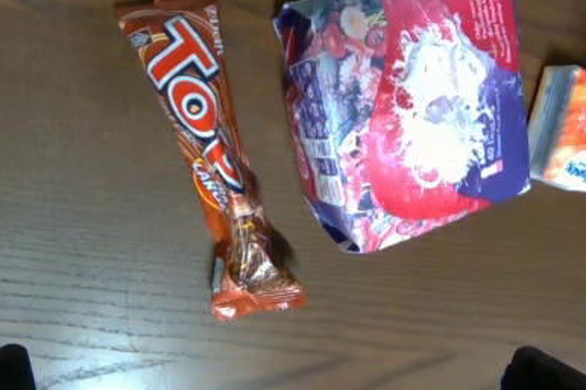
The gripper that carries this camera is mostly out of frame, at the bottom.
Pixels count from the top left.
- Tool tip moves 10cm along its heading. Still short of the orange packet near <169, 26> afterwards? (yes/no)
- yes
- The gripper should point straight at the orange packet near <169, 26>. How far must it move in each in-plane direction?
- left 4.6cm; up 4.3cm
